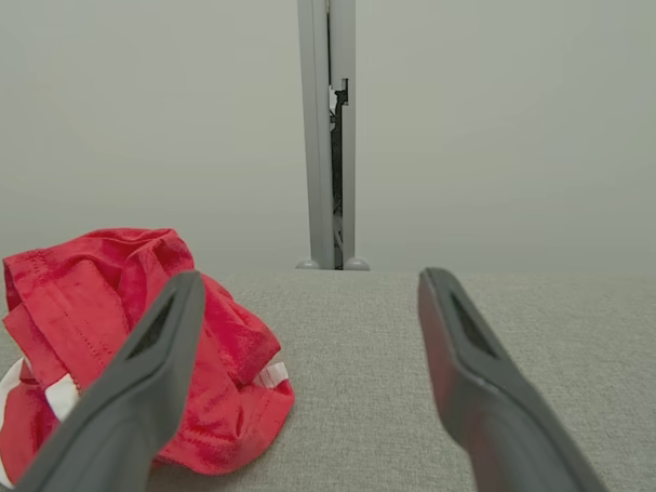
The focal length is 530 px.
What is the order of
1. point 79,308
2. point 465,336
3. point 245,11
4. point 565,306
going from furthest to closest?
point 245,11
point 565,306
point 79,308
point 465,336

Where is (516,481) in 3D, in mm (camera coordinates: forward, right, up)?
(66, 23, -29)

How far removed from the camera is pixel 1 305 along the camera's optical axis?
0.427 metres

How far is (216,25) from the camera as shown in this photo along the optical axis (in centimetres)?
68.1

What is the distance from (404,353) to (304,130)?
1.461 ft

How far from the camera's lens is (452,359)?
0.083 metres

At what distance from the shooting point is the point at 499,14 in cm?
65.2

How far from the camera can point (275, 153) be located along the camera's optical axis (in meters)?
0.742

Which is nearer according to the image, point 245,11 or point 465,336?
point 465,336

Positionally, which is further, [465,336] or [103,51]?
[103,51]

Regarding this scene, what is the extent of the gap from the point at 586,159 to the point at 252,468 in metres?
0.625

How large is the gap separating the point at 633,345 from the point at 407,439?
0.191 meters

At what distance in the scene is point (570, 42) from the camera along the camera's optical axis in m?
0.656

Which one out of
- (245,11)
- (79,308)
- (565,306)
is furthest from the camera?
(245,11)

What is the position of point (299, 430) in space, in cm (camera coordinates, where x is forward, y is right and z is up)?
(28.6, -1.6, -9.9)

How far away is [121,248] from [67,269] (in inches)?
1.20

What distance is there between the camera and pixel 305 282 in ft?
1.538

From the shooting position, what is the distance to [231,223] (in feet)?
2.589

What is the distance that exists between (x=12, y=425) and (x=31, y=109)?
0.629 metres

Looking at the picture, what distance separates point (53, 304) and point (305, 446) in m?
0.143

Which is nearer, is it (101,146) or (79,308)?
(79,308)

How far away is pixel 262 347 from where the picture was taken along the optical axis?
0.946ft

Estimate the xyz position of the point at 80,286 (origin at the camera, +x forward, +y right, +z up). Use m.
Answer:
(0.250, -0.119, -0.019)
